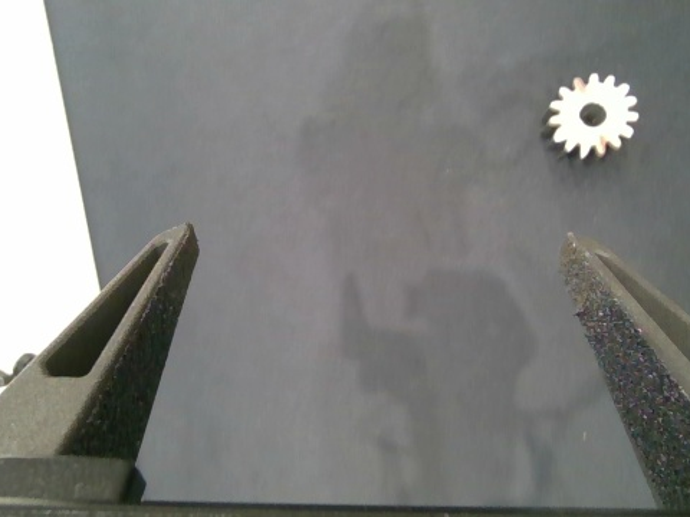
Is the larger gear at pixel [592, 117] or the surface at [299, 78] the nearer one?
It's the larger gear at pixel [592, 117].
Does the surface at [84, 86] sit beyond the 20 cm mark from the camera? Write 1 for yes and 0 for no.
1
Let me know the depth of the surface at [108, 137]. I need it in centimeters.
39.5 cm.
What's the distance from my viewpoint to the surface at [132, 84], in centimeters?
Close to 39.0 cm.
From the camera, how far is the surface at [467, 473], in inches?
Depth: 13.1 in.
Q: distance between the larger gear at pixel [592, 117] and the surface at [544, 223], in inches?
About 2.9 in apart.
